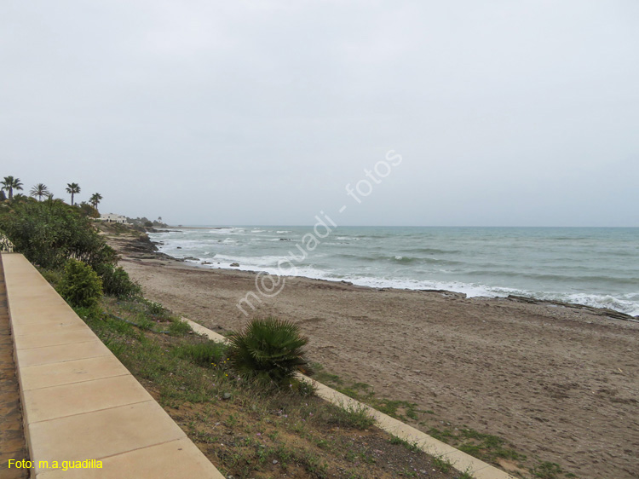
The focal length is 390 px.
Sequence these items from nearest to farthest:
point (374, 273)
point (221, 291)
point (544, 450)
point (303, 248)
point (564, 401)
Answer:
point (544, 450) < point (564, 401) < point (221, 291) < point (374, 273) < point (303, 248)

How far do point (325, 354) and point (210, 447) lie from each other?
18.3ft

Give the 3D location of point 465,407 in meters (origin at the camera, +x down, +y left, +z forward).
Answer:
(2.60, -2.25, 6.05)

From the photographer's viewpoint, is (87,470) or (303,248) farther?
(303,248)

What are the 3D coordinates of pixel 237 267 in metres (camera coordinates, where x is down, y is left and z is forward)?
(2.08, 6.19, 29.50)

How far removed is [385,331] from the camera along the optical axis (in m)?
10.7

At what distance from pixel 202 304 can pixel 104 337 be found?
26.9 feet

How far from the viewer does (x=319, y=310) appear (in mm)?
13242

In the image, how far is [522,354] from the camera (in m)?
9.18

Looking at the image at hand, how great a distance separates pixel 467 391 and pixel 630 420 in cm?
233

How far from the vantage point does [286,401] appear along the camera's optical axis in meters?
4.94

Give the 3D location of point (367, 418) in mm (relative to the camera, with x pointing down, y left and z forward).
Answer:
(2200, -591, 4809)

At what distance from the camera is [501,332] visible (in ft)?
36.8

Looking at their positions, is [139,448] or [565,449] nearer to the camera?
[139,448]

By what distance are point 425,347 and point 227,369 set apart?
5.43 meters

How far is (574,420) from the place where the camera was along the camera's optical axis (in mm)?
5852

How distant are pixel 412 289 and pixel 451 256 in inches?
745

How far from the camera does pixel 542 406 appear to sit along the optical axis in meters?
6.31

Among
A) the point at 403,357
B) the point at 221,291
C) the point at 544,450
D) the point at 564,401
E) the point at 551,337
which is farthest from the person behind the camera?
the point at 221,291

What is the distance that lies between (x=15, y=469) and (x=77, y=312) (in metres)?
4.33

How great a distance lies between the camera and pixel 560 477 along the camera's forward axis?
14.2 ft

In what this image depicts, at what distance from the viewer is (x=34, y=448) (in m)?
2.05
